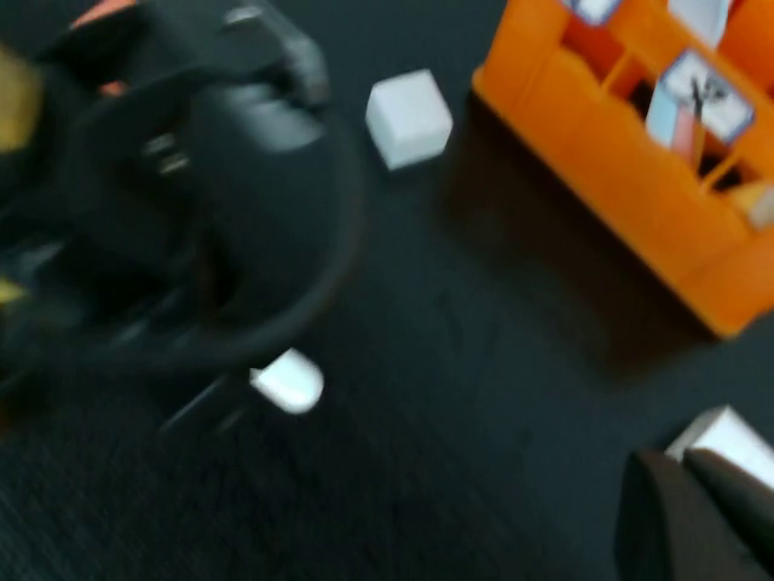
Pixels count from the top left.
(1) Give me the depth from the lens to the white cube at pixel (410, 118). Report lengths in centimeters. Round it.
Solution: That's 38cm.
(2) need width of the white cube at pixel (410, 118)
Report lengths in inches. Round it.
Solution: roughly 2in
